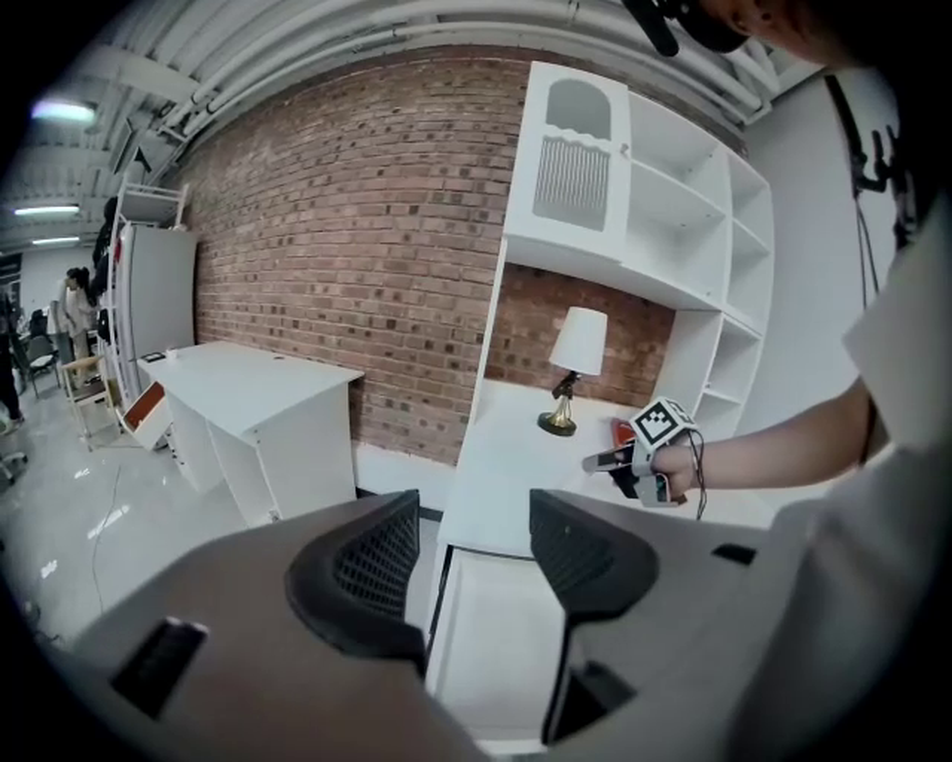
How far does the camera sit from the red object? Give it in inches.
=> 26.7
